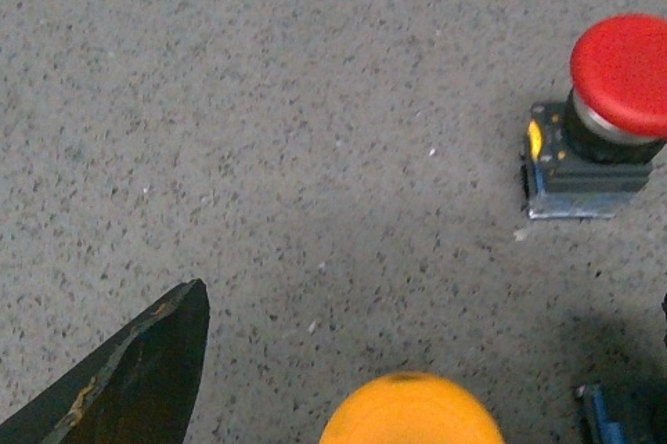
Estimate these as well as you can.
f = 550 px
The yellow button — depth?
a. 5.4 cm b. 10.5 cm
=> b. 10.5 cm
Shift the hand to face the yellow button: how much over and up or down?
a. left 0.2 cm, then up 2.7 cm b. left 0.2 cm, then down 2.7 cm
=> b. left 0.2 cm, then down 2.7 cm
